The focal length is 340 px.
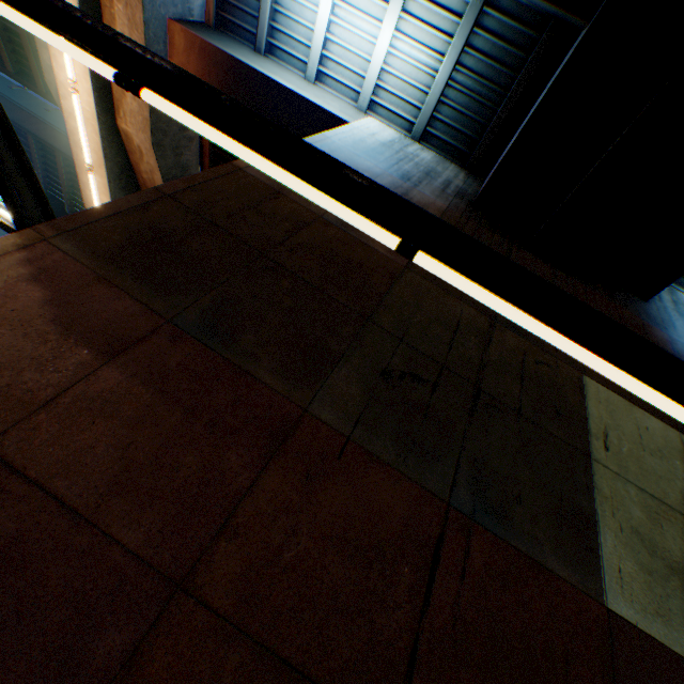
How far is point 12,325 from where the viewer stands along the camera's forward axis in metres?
2.69

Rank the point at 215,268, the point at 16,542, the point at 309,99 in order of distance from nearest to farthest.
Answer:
the point at 16,542, the point at 215,268, the point at 309,99

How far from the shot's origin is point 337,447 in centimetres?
296

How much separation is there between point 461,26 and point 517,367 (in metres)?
8.22

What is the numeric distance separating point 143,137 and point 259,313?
11.0 metres

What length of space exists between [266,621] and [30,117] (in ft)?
82.9

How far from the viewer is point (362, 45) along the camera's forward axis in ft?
29.8

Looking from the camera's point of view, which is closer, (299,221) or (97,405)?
(97,405)

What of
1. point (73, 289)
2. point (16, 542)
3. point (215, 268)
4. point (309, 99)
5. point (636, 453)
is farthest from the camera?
point (309, 99)

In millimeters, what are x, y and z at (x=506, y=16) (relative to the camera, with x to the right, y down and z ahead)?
(3639, -7218, 7586)

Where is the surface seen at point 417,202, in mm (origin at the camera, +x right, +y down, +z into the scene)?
(1518, -2810, 6891)

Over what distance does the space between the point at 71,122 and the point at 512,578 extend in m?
15.9

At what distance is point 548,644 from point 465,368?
2.53 metres

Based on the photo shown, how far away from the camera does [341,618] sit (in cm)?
221

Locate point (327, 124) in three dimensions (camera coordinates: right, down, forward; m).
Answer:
(-0.38, -5.78, 9.09)

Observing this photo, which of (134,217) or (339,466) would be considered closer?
(339,466)

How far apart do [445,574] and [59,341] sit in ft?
11.6

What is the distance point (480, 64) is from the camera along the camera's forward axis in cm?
832

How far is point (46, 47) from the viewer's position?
10.5 meters

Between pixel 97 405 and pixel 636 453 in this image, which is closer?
pixel 97 405

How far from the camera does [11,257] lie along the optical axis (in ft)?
10.1

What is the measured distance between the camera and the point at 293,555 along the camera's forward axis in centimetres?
235

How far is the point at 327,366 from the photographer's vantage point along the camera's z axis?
11.4 ft
